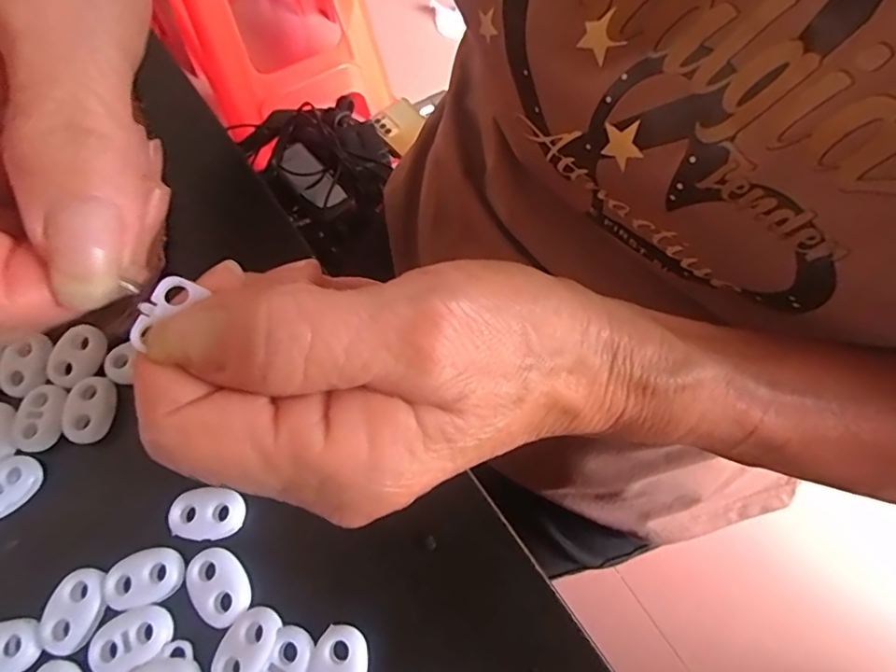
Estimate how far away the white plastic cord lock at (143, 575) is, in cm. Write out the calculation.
Edges: (103, 588), (184, 568)
Physical span ≈ 2.5 cm
Span in the image = √((184 − 103)² + (588 − 568)²) = 83 px
Focal length ≈ 550 px
Depth = focal length × physical span / span in the image = 550 × 2.5 / 83 = 16.6 cm
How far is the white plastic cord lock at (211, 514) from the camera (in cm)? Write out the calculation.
Edges: (168, 513), (246, 513)
Physical span ≈ 2.4 cm
Span in the image = 246 − 168 = 78 px
Depth = focal length × physical span / span in the image = 550 × 2.4 / 78 = 16.9 cm
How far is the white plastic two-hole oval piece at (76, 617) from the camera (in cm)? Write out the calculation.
Edges: (97, 569), (50, 654)
Physical span ≈ 2.8 cm
Span in the image = √((97 − 50)² + (654 − 569)²) = 97 px
Depth = focal length × physical span / span in the image = 550 × 2.8 / 97 = 15.9 cm
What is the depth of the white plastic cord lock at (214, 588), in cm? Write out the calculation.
Edges: (218, 547), (218, 628)
Physical span ≈ 2.4 cm
Span in the image = 628 − 547 = 81 px
Depth = focal length × physical span / span in the image = 550 × 2.4 / 81 = 16.3 cm
